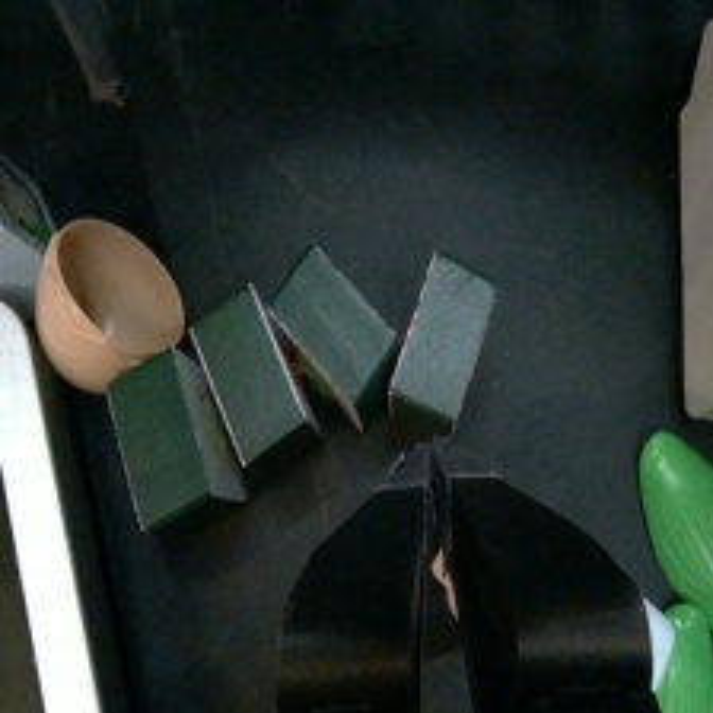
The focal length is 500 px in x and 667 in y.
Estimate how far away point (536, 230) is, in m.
0.19
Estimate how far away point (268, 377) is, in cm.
14.5
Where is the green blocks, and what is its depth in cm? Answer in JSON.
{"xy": [281, 358], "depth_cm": 14.6}
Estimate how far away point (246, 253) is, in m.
0.19
